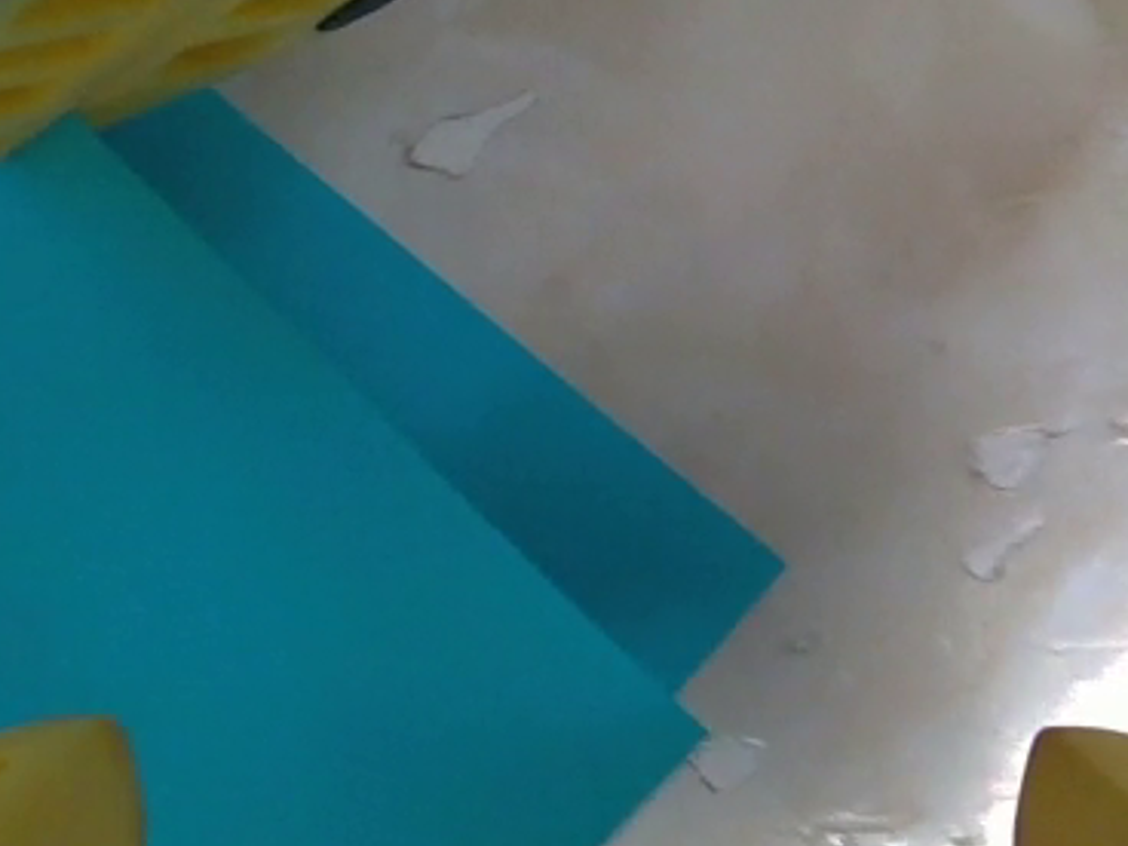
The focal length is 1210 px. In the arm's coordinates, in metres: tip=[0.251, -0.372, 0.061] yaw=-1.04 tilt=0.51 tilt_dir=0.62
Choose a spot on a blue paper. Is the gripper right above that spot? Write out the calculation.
Blue paper: pixel (611, 525)
Where the gripper would land: (596, 661)
Error right in the image ≈ 0.002 m
Error up in the image ≈ 0.016 m
Image right, in the arm's axes = (cos(yaw), sin(yaw)) = (cos(-1.04), sin(-1.04)) = (0.506, -0.862)
Image up, in the arm's axes = (-sin(yaw), cos(yaw)) = (0.862, 0.506)
Move = error right · image right + error up · image up = 0.002 · (0.506, -0.862) + 0.016 · (0.862, 0.506) = (0.015, 0.006) m
Goal = tip + move = (0.251, -0.372) + (0.015, 0.006) = (0.266, -0.366) m
Length of the move = √(0.015² + 0.006²) = 0.016 m
Lined up (within 0.02 m)? 0.016 < 0.02, so yes
